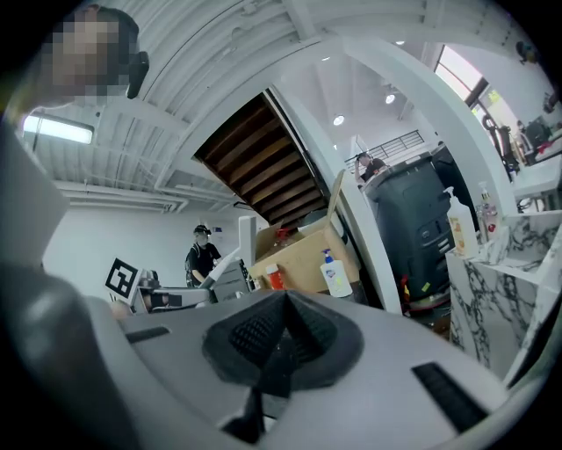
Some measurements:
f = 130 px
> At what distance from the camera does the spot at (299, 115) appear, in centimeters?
86.5 cm
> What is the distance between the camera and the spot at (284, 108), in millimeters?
1536 mm
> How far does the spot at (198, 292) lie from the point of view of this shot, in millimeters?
196 mm
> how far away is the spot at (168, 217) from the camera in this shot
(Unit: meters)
2.109 m
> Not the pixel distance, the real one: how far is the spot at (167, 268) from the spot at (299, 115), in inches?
111.8 in
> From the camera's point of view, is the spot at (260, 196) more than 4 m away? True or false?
False
